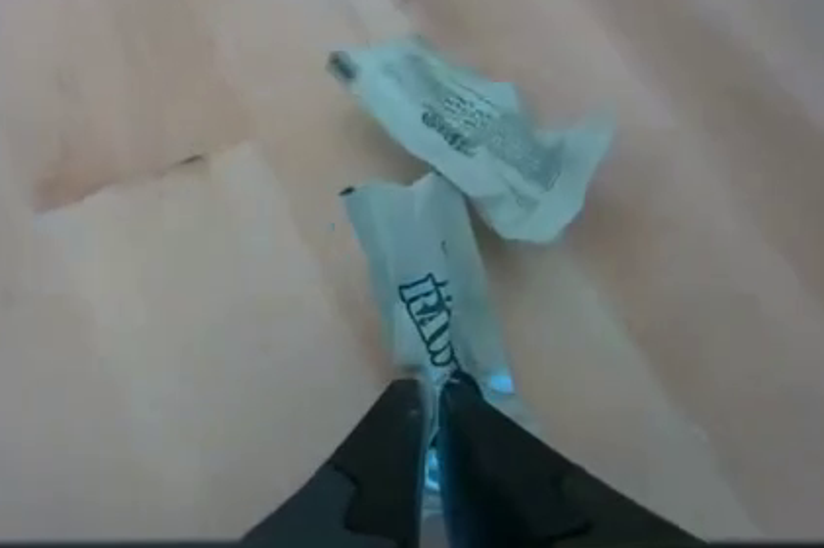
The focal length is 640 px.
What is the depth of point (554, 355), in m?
0.118
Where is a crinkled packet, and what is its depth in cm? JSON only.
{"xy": [455, 116], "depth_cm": 12.5}
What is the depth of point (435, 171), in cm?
12.2
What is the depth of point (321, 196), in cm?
12.5
